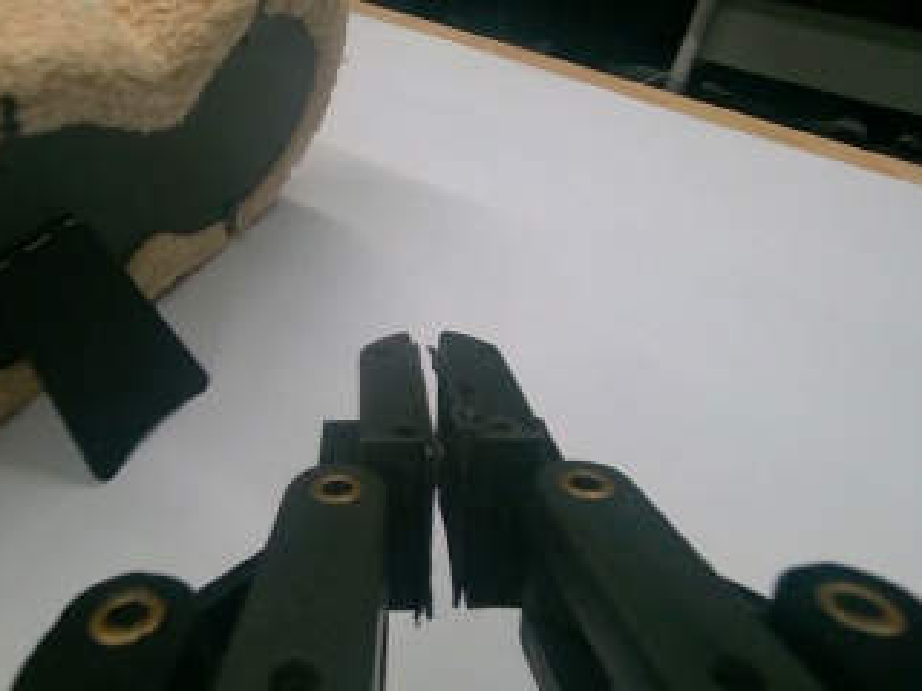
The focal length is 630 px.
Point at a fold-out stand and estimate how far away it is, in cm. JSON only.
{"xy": [99, 358], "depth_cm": 20.8}
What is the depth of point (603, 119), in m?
0.39
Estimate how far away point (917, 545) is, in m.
0.20
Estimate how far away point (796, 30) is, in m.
1.38
